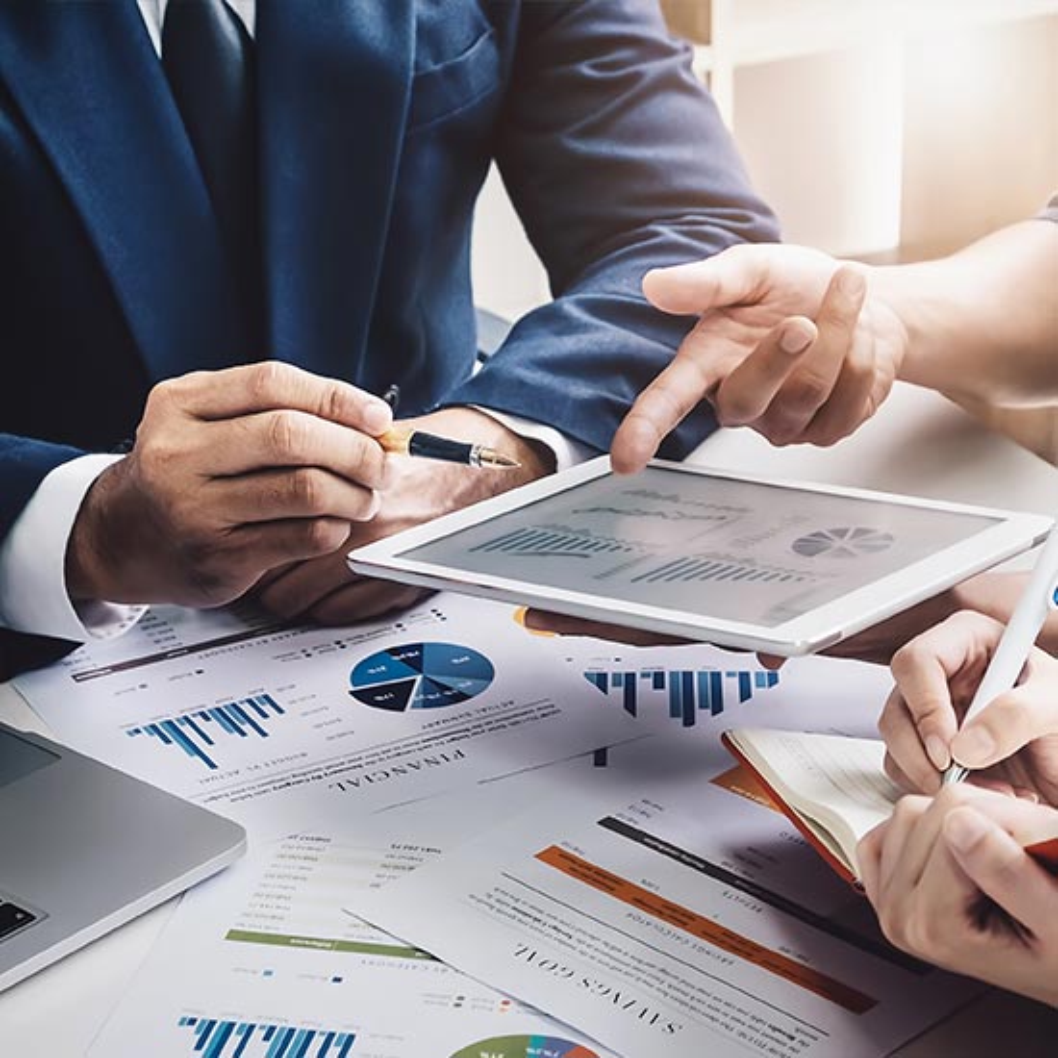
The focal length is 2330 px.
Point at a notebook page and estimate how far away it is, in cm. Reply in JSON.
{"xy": [828, 776], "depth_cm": 86.9}
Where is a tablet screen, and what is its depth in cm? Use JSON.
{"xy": [701, 541], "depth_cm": 94.8}
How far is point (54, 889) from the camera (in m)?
0.841
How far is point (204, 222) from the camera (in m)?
1.191
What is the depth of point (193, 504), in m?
0.972
